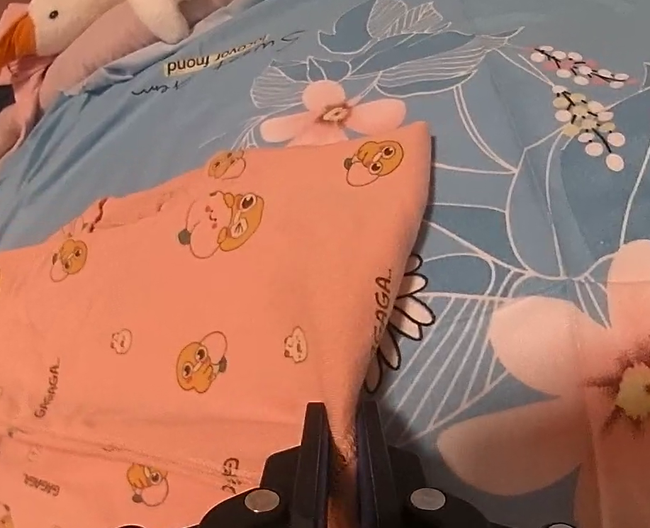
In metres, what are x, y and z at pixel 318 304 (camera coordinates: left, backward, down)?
(0.002, -0.149, 0.014)

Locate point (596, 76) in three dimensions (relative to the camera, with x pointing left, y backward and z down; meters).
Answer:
(-0.132, -0.172, -0.097)

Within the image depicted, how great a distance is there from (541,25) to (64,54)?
698 mm

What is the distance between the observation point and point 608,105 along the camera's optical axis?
0.16 metres

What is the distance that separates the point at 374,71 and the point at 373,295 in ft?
0.55

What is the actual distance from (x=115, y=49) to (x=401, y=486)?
63.2cm

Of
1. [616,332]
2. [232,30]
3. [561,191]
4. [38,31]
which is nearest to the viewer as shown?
[616,332]

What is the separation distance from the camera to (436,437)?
117mm

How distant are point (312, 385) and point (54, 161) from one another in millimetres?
450

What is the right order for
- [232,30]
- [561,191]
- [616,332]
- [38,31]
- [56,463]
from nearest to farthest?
[616,332] → [561,191] → [56,463] → [232,30] → [38,31]

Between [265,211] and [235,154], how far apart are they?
6.4 centimetres

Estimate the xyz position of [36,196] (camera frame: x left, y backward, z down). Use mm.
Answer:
(297, -379, -76)

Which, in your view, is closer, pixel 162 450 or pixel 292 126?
pixel 162 450

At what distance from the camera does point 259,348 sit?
15.6 cm

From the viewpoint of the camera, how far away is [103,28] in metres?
0.52

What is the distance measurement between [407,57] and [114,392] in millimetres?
243

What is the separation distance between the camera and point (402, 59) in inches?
9.64

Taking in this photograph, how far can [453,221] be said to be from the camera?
0.16 meters

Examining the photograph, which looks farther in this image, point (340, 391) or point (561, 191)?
point (561, 191)

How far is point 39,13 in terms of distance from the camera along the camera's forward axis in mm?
527

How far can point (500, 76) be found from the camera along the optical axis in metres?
0.20

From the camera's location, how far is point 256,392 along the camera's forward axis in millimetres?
147

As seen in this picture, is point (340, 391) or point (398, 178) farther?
point (398, 178)
